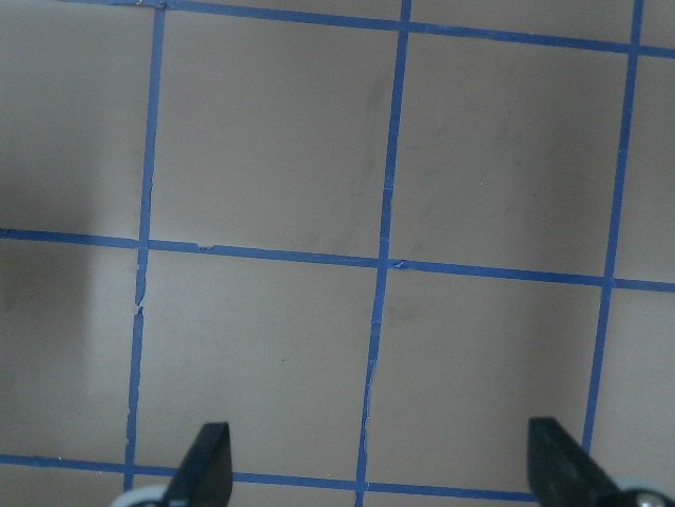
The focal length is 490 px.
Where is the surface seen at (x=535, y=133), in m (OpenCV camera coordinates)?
(0.200, -0.124, 0.498)

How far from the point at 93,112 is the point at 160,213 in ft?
0.39

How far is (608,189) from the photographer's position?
19.83 inches

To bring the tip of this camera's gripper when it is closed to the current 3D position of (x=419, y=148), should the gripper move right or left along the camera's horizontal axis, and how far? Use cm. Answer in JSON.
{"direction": "right", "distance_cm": 6.9}

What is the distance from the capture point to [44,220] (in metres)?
0.49

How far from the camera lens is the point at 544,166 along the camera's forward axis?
1.642 ft

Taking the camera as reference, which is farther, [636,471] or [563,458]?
[636,471]

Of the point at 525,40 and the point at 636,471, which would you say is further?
the point at 636,471

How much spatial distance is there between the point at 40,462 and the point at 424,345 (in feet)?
1.38

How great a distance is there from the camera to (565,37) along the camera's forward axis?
19.36 inches

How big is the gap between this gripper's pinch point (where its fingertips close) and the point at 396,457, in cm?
39.4

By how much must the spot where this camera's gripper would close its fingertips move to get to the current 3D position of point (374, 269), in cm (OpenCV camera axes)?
(2.5, -4.3, 34.4)

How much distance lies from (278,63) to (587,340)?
0.43 meters

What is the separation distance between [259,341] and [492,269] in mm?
251

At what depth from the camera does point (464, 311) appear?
0.51 meters

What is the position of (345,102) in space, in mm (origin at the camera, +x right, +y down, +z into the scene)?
(6, -153, 491)

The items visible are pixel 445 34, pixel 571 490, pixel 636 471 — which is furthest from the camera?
pixel 636 471

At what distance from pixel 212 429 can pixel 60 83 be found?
473 millimetres

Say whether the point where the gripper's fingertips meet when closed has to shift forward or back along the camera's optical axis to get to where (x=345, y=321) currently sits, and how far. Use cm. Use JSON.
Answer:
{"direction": "forward", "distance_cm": 34.7}

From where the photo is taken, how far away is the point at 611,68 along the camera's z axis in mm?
494

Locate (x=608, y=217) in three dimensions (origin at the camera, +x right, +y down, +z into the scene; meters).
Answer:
(0.278, -0.040, 0.506)

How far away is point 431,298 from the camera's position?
1.666 feet

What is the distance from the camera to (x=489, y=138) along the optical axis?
497 mm

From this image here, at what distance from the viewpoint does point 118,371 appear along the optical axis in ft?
1.65

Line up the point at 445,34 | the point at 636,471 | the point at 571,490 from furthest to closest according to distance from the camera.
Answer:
the point at 636,471 → the point at 445,34 → the point at 571,490

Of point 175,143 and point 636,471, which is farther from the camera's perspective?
point 636,471

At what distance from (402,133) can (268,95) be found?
139 mm
